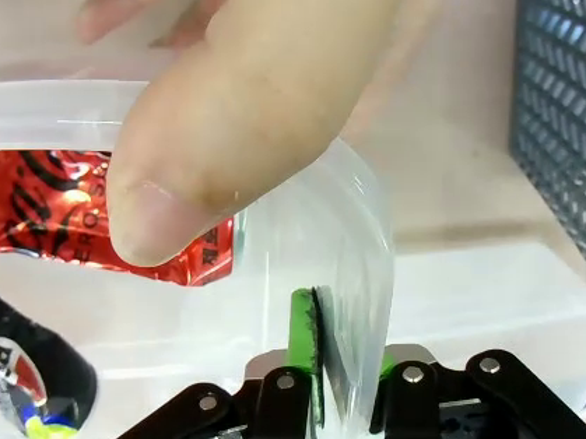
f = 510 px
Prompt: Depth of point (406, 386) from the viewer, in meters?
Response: 0.104

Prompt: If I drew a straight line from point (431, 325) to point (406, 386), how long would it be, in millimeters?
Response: 201

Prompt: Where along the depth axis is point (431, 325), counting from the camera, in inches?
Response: 11.6

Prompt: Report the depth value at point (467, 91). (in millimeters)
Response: 303

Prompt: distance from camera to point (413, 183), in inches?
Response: 13.3

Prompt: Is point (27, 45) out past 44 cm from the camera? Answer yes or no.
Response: No.

